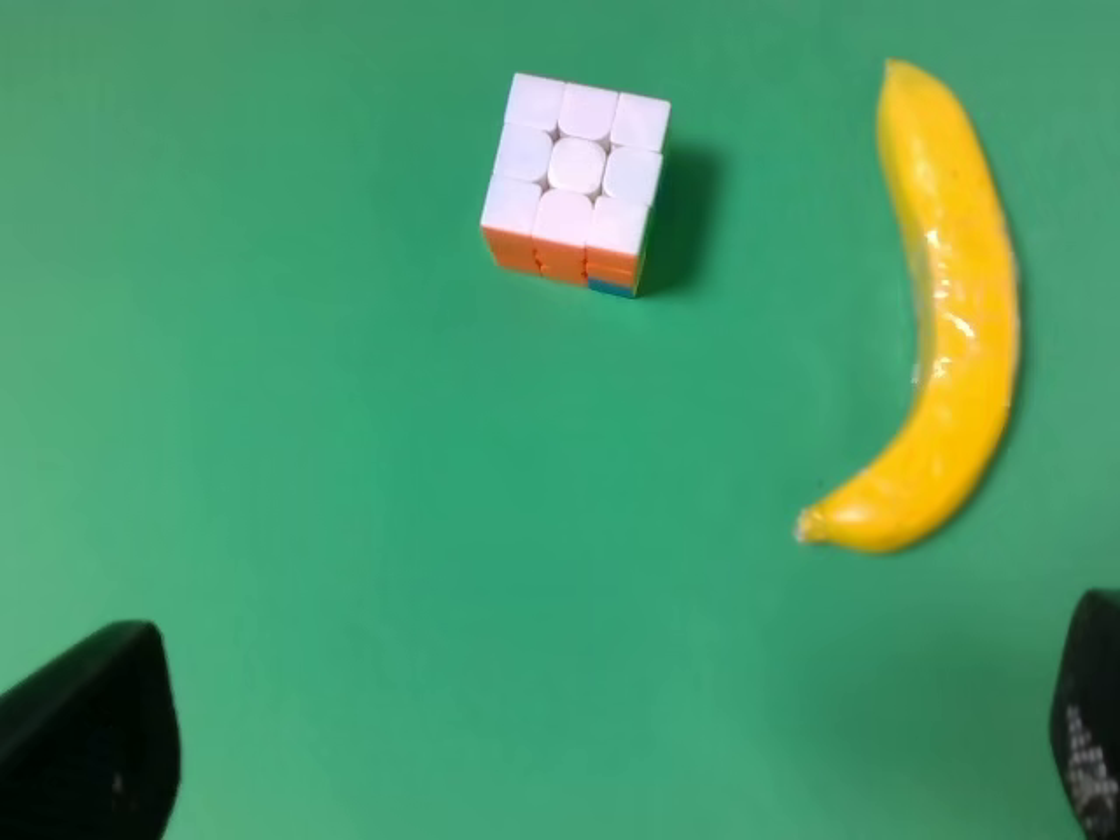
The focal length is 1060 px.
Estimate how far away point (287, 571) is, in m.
0.407
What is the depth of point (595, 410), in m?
0.411
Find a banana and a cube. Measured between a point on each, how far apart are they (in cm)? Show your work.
Banana: at (928, 471), depth ≈ 37.6 cm
Cube: at (581, 147), depth ≈ 36.8 cm
Difference across the image ≈ 16.6 cm
Depth difference = 37.6 - 36.8 = 0.8 cm
Straight-line distance = √(difference across the image² + depth difference²) = √(16.6² + 0.8²) = 16.6 cm
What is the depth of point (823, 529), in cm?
38.1
